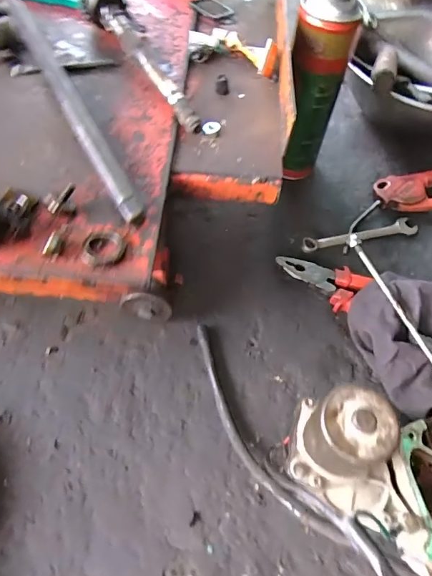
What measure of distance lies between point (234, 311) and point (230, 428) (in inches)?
5.01

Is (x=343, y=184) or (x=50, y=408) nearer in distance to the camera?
(x=50, y=408)

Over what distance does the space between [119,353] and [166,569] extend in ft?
0.61

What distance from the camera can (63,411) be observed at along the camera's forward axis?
1.228 feet

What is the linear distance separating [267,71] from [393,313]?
0.850ft

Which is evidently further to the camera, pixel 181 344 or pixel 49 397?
pixel 181 344

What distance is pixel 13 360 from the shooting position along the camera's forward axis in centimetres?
39.5

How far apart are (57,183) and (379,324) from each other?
0.990 ft

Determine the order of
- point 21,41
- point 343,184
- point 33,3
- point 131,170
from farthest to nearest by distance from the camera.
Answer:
1. point 343,184
2. point 33,3
3. point 21,41
4. point 131,170

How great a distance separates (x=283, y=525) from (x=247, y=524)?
0.03m

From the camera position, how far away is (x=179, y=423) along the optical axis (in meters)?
0.38

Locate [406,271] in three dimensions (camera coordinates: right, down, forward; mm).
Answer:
(226, -19, 489)

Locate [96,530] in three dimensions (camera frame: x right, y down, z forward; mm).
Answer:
(-95, 192, 327)

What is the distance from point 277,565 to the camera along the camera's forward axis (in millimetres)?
319

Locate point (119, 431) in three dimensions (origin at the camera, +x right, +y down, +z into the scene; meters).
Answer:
(-0.087, 0.128, 0.370)

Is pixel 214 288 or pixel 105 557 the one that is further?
pixel 214 288

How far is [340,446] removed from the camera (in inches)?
9.76

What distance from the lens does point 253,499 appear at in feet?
1.13

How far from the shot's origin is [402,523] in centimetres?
27.7

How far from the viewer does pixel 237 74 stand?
39.9cm

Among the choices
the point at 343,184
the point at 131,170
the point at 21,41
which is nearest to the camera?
the point at 131,170

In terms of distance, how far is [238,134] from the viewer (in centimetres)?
35.0

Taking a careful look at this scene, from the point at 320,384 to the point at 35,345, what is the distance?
11.06 inches
